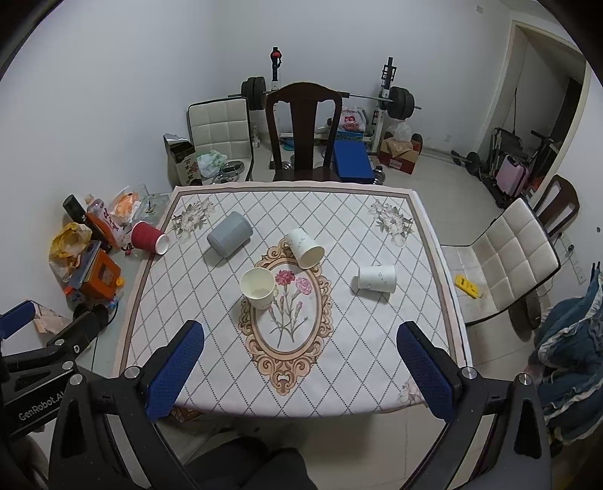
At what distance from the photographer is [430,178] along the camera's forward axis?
81.36 inches

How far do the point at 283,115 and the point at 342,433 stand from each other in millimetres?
2627

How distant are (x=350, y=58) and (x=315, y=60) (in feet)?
1.08

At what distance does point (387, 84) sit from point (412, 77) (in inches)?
17.89

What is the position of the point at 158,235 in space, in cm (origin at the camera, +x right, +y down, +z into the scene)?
(-40.4, -5.8, 57.4)

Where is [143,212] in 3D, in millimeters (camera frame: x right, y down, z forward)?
(-575, -159, 697)

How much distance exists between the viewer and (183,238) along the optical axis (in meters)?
0.65

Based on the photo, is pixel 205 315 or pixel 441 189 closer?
pixel 205 315

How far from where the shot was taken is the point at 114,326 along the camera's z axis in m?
0.48

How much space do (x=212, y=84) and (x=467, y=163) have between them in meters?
3.00

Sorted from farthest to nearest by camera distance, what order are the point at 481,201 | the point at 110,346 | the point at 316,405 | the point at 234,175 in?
the point at 481,201 → the point at 234,175 → the point at 110,346 → the point at 316,405

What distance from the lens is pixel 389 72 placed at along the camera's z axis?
4.685ft

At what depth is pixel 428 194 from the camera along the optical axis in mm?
1903

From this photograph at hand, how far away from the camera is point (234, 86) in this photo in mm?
1736

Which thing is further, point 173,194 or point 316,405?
point 173,194

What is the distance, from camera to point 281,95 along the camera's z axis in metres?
1.02

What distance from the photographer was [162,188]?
1060 millimetres

